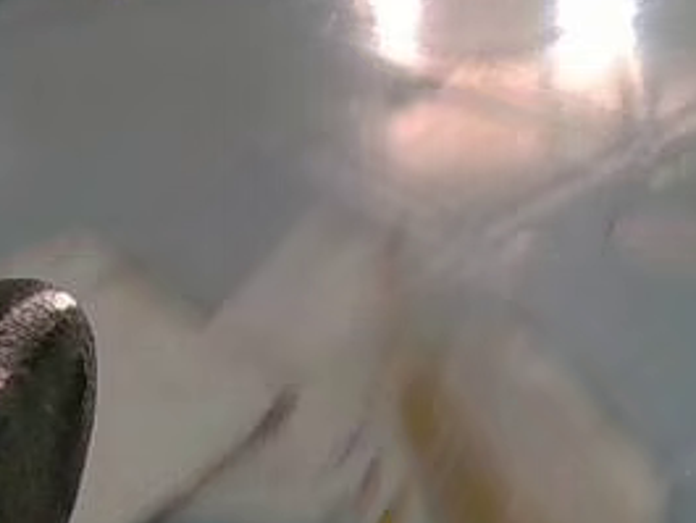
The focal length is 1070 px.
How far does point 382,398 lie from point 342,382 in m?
0.026

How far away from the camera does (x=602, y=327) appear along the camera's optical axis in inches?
12.32

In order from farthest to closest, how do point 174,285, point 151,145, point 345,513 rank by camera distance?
1. point 151,145
2. point 174,285
3. point 345,513

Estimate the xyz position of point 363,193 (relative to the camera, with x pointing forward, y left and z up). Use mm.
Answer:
(406, -6, 26)

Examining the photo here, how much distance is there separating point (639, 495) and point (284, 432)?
0.272 feet

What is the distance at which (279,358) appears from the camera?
0.885 feet

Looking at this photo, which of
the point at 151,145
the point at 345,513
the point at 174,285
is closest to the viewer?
the point at 345,513

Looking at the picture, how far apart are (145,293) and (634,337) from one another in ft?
0.465

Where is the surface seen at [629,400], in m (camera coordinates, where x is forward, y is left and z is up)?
(0.280, -0.074, -0.037)

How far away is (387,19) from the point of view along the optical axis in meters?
0.616

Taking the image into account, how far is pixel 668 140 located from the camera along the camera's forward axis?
432 mm

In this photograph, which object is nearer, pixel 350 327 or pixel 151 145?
pixel 350 327

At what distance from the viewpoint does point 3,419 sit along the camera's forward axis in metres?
0.078

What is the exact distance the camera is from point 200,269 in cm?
35.9

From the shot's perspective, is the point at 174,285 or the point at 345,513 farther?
the point at 174,285

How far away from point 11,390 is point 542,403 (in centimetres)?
19.1

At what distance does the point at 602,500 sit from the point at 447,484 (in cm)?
4.9

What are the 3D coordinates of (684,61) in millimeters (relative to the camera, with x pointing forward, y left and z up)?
(515, -164, 97)

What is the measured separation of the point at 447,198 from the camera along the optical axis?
1.303 feet

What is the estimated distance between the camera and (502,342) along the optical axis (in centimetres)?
27.4

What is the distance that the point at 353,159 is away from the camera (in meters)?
0.436

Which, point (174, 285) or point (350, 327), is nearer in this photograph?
point (350, 327)

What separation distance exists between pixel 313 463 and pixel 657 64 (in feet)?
1.130
